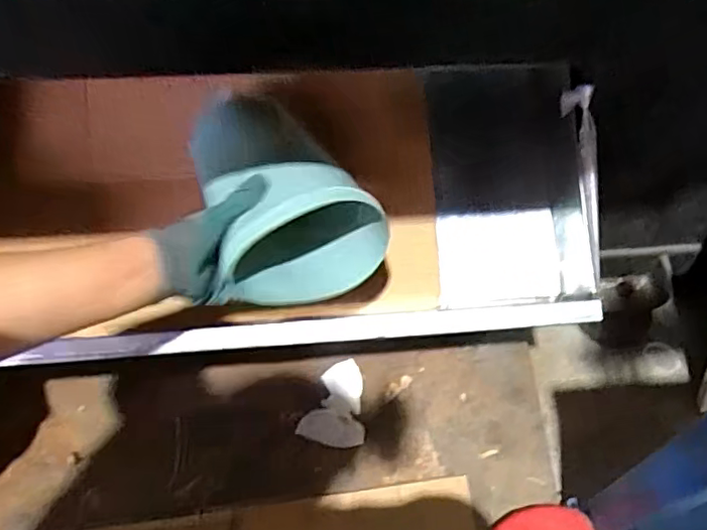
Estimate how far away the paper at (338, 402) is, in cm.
96.5
